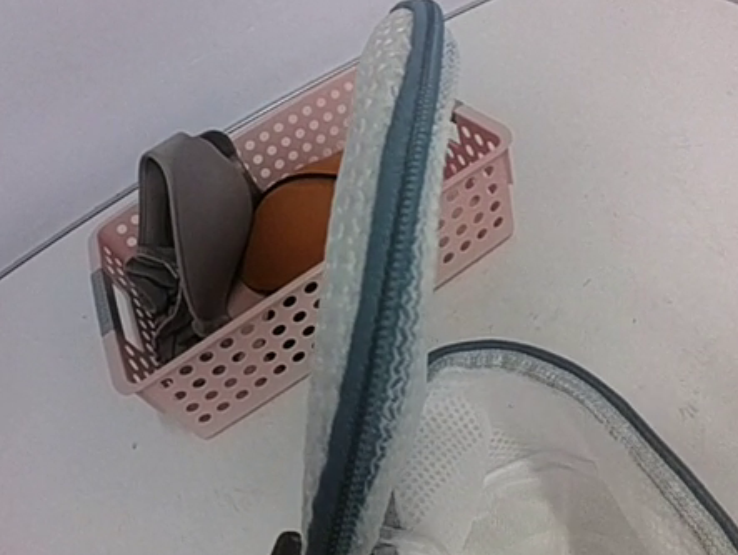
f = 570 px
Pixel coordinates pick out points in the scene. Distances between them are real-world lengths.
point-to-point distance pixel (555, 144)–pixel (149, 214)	13.0 inches
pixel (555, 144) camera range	18.0 inches
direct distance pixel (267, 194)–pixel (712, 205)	13.2 inches
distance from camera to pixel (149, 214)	14.8 inches
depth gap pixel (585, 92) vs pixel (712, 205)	5.2 inches
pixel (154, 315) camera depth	16.9 inches
